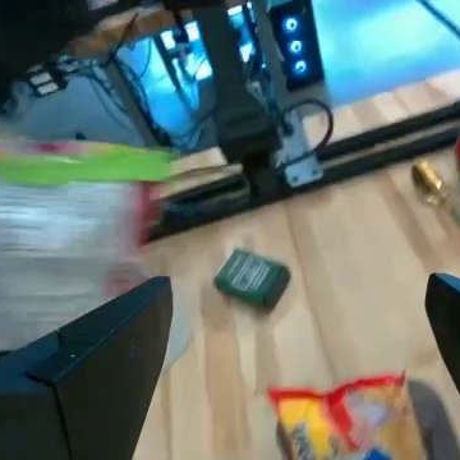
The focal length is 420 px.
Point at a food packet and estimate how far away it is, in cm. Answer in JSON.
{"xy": [346, 423], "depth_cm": 32.0}
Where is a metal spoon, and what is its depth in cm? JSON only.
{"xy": [429, 185], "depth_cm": 56.0}
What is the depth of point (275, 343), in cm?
48.8
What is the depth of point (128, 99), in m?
1.56
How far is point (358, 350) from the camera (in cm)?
45.7
